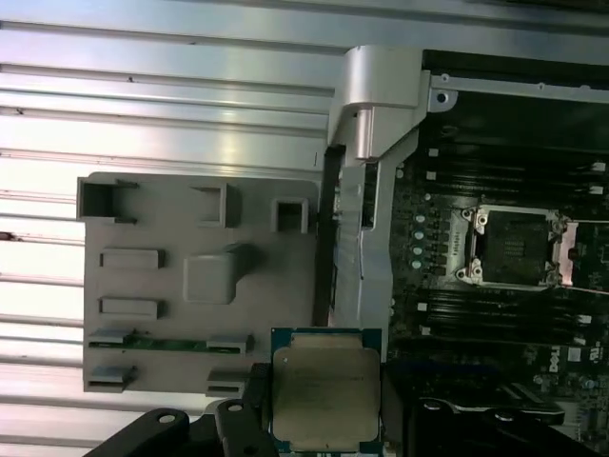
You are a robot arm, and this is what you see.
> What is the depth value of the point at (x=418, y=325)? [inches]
About 13.6 inches
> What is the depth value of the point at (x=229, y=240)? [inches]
About 14.0 inches
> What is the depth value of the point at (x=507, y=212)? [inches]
About 13.5 inches
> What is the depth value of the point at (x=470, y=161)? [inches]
About 13.5 inches
